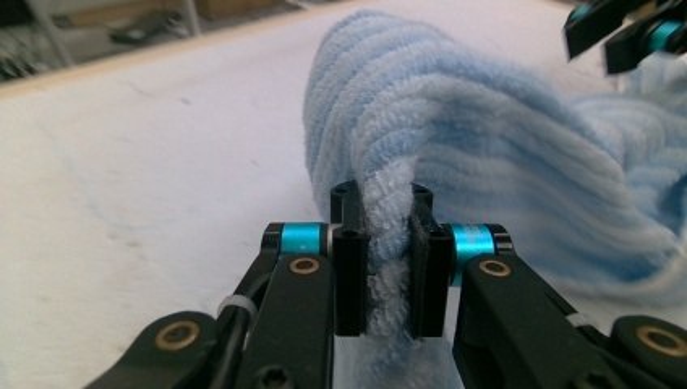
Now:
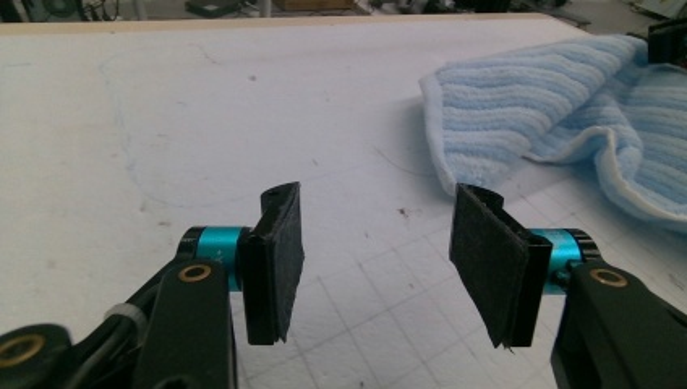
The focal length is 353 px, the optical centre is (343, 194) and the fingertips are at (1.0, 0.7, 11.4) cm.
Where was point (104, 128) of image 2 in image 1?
[58, 177]
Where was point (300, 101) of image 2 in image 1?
[233, 112]
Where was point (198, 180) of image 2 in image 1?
[155, 202]
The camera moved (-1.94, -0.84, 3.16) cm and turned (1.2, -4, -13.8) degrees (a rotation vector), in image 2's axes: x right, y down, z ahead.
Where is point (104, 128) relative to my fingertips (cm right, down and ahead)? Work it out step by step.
Match in image 1: (58, 177)
Lens distortion: small
Without the rotation = (58, 177) rotated by (-1.2, 4, 13.8) degrees = (108, 124)
Shift in x = 108 - 104 = 4 px, too small to triangulate
Depth by eye ≈ 19.4 cm
Right of the camera ≈ -13.3 cm
Down from the camera ≈ -3.7 cm
Offset = (right, down, depth) - fingertips = (-13.3, -3.7, 19.4) - (1.0, 0.7, 11.4) = (-14.3, -4.4, 8.0) cm
Between the fingers? no
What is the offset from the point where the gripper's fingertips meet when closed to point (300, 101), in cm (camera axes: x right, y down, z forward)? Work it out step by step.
Match in image 1: (233, 112)
Lens distortion: small
Without the rotation = (233, 112) rotated by (-1.2, 4, 13.8) degrees = (281, 101)
Shift in x = 281 - 300 = -19 px
Pixels from centre = 281 - 343 = -62 px
Depth = (focal length * move right - pixels from centre * move ahead) / shift = (353 * (-1.94) - (-62) * 3.16) / (-19) = (-684.82 - (-195.92)) / (-19) = -488.9 / (-19) = 25.7 cm
Right of the camera = (x - centre x) * depth / focal length = (300 - 343) * 25.7 / 353 = -3.1 cm
Down from the camera = (y - centre y) * depth / focal length = (101 - 194) * 25.7 / 353 = -6.8 cm
Offset = (right, down, depth) - fingertips = (-3.1, -6.8, 25.7) - (1.0, 0.7, 11.4) = (-4.1, -7.5, 14.3) cm
Between the fingers? no
